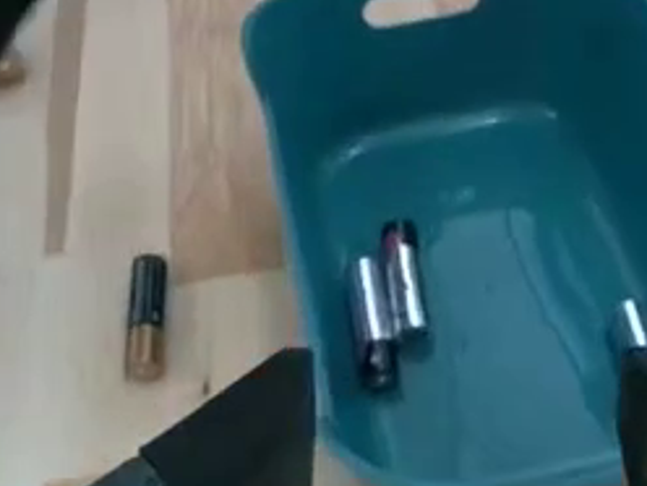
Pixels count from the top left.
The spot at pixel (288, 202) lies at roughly 0.290 meters from the camera.
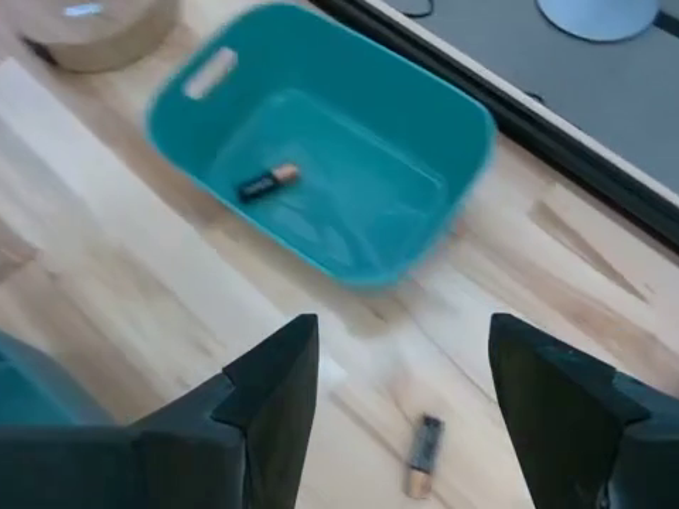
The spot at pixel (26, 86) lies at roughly 0.417 meters from the camera.
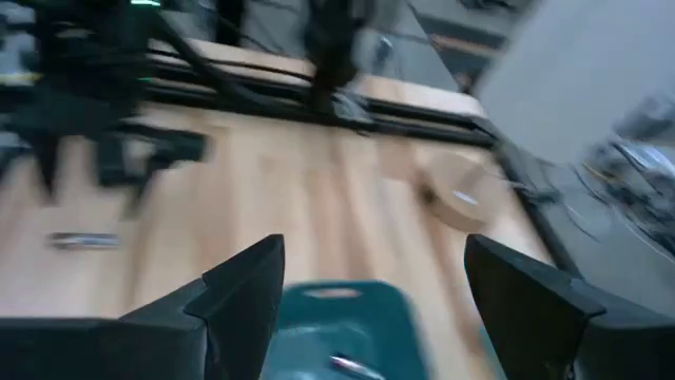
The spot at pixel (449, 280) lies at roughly 0.468 meters from the camera.
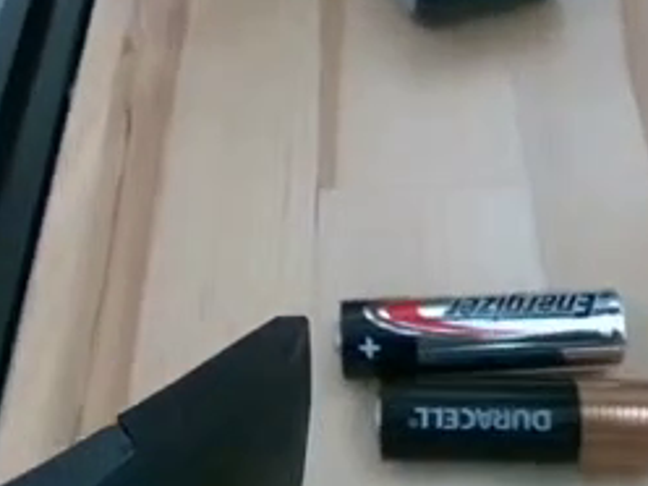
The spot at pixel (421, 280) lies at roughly 0.165 meters from the camera.
